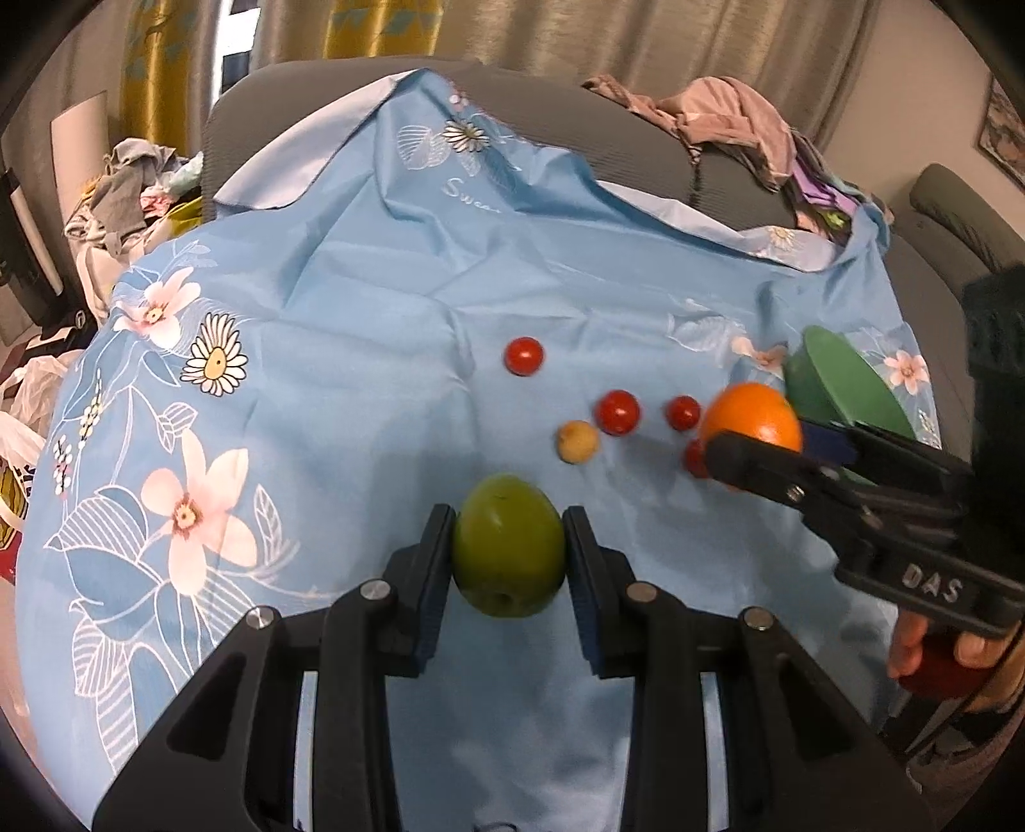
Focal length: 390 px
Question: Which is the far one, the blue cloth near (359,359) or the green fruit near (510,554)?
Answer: The blue cloth is the farther one.

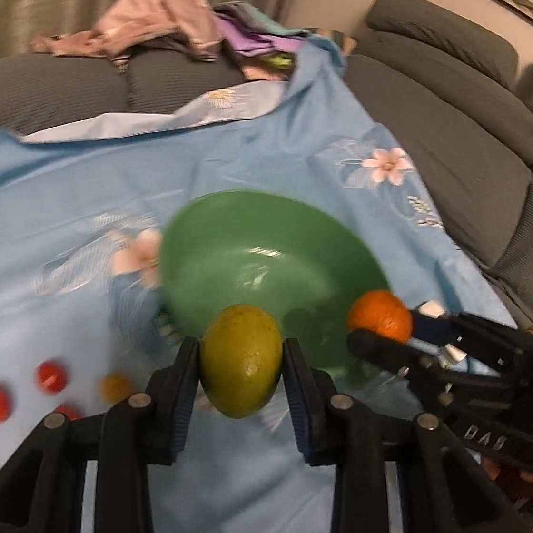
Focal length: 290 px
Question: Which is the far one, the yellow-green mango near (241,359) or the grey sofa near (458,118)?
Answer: The grey sofa is the farther one.

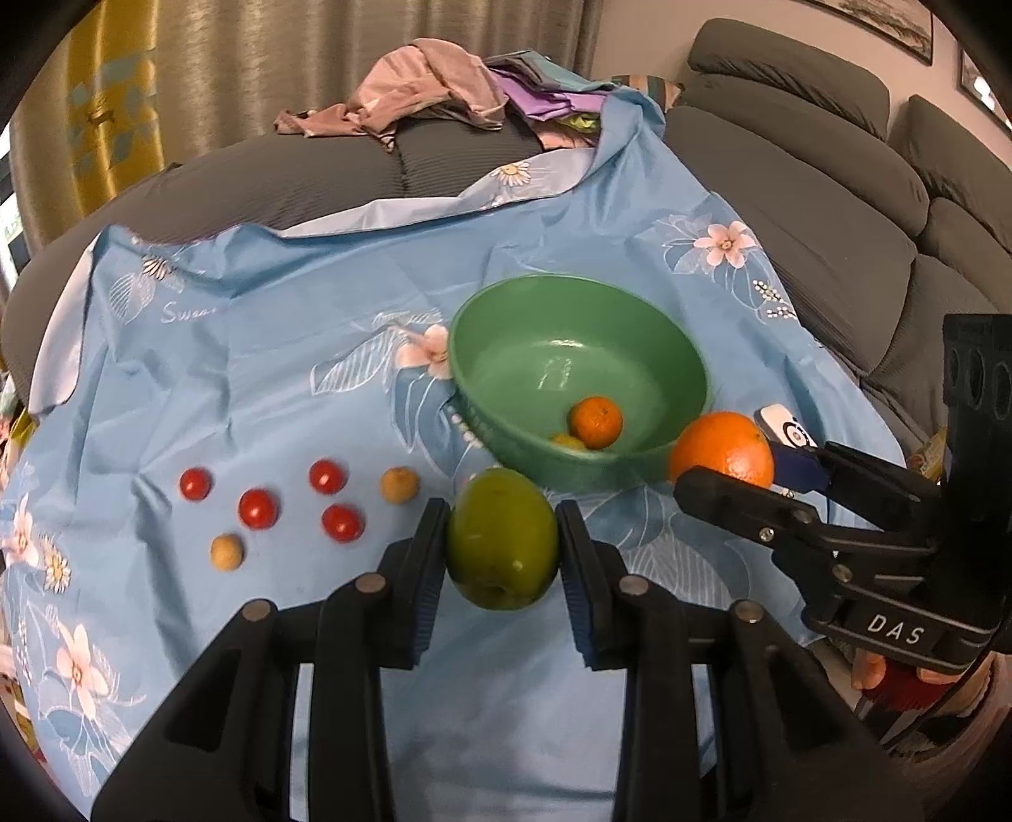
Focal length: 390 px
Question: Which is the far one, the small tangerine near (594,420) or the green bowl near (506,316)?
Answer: The green bowl is the farther one.

